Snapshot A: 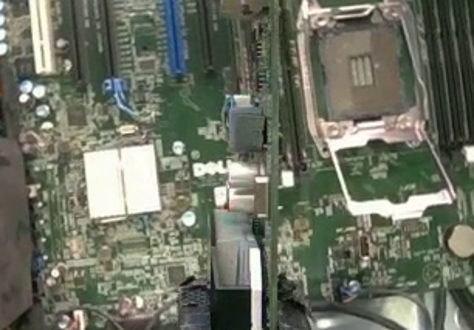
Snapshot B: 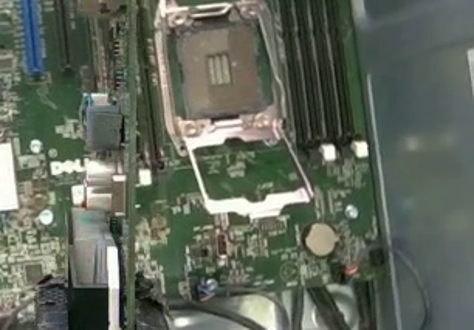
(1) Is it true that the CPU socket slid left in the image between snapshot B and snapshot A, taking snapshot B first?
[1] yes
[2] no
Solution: [2] no
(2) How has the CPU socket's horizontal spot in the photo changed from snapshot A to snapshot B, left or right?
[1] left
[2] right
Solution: [1] left
